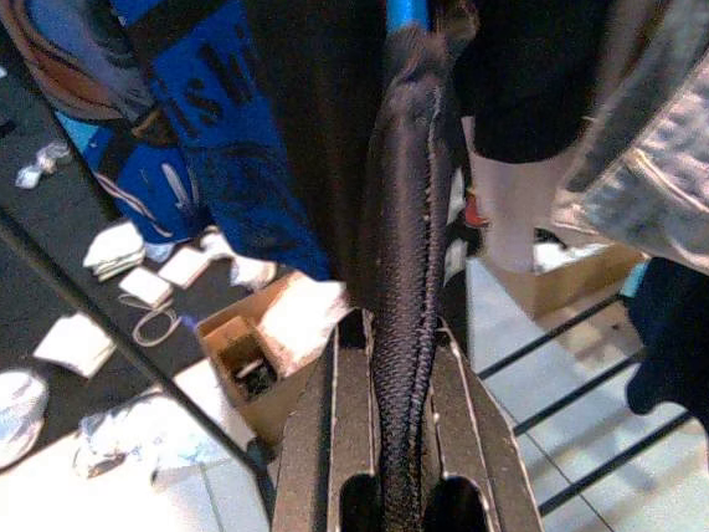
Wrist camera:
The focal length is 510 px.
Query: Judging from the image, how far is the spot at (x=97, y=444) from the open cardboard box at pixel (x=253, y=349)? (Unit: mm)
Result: About 402 mm, straight-line.
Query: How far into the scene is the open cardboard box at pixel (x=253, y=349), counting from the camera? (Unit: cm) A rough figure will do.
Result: About 104 cm from the camera.
